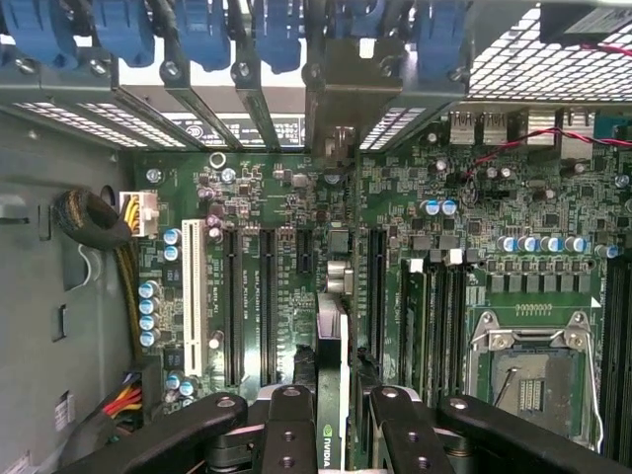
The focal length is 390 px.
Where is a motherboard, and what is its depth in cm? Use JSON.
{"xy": [464, 266], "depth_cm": 21.4}
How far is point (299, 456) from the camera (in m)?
0.076
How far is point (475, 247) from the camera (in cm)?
22.6
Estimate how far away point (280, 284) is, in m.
0.223
